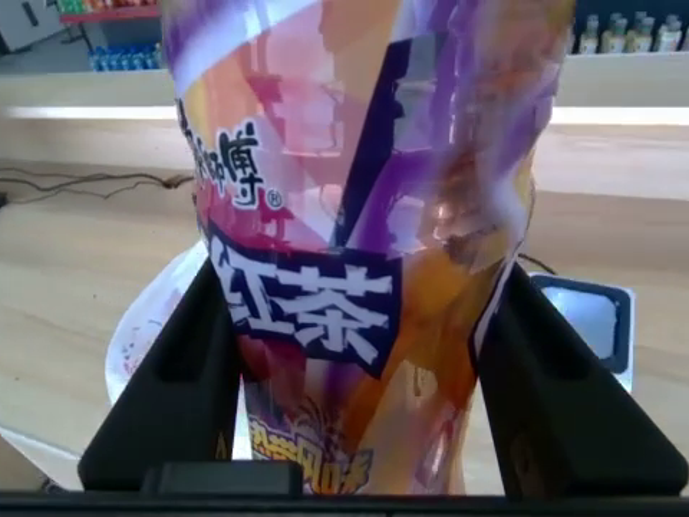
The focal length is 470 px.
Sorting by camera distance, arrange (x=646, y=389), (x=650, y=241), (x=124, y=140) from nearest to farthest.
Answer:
(x=646, y=389), (x=650, y=241), (x=124, y=140)

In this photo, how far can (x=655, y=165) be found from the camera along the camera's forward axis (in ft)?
1.81

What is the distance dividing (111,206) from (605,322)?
0.71 m

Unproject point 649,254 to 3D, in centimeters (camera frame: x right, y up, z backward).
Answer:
(33.4, 0.4, -53.1)

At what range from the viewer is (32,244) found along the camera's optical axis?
70.1cm

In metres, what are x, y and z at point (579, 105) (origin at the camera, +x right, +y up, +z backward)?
(0.228, 0.149, -0.467)

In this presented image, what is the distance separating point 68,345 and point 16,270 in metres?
0.21

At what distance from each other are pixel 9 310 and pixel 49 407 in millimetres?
198

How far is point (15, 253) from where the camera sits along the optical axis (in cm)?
69.2

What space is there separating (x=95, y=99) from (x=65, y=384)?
0.43 meters

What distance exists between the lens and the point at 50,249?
2.255ft

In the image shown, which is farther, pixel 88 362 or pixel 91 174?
pixel 91 174

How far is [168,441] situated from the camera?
0.07 m

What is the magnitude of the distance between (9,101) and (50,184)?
15.4cm

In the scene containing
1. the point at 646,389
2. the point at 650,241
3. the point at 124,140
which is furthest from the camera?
the point at 124,140

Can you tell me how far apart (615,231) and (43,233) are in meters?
0.81

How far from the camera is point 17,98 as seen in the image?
0.75 metres

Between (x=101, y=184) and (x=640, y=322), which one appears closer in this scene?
(x=640, y=322)

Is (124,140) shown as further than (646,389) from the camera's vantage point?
Yes

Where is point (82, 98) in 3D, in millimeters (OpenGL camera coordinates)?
(-406, 248, -700)

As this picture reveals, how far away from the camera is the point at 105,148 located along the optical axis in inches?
32.72

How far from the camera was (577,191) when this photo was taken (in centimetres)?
61.0

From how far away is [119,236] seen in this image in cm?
68.1
